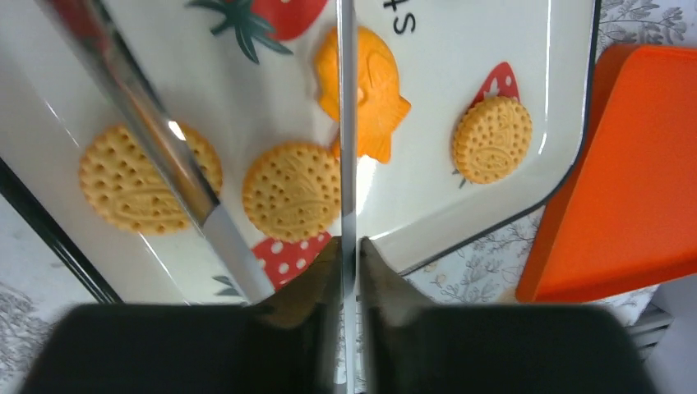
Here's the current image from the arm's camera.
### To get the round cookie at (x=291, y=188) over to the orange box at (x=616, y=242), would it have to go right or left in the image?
Right.

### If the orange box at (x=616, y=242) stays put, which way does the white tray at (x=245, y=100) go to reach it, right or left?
Right.

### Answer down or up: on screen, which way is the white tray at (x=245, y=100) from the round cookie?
Up.

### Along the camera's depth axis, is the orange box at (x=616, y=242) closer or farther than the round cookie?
Farther.

